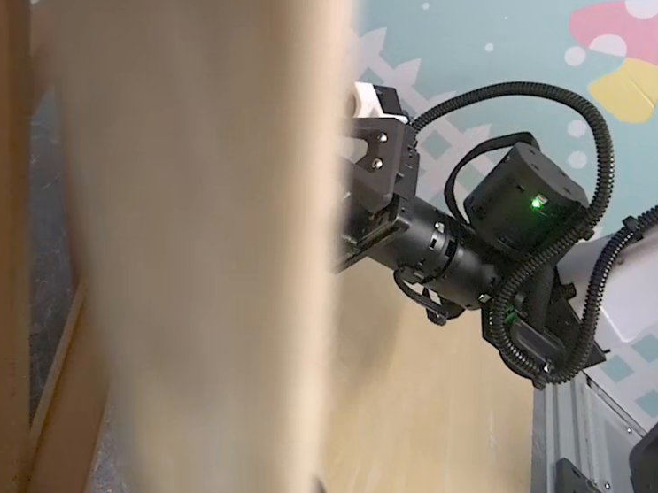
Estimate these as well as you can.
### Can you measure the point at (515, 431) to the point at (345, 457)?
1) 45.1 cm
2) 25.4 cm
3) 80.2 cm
2

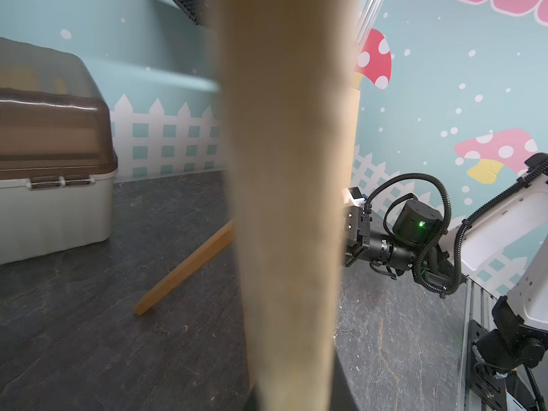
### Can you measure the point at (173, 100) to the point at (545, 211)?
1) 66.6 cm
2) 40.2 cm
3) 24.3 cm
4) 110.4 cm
1

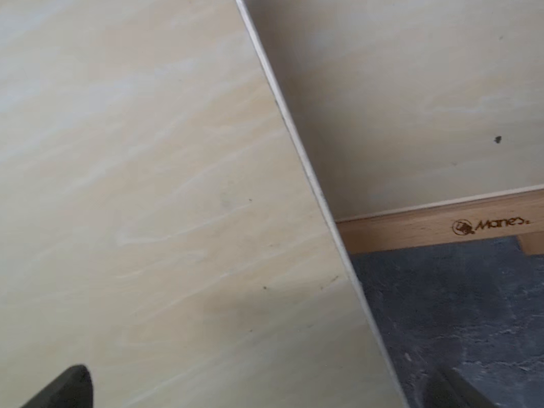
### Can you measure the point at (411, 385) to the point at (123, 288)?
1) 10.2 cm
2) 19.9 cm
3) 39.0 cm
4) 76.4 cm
2

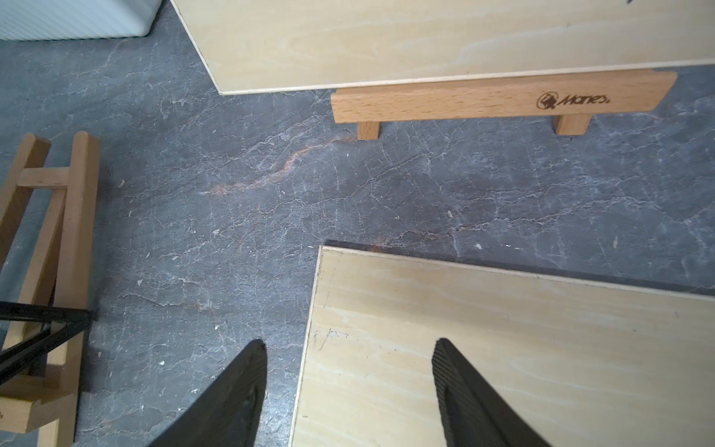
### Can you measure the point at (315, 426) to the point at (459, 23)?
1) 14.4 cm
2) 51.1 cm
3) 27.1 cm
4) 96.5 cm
3

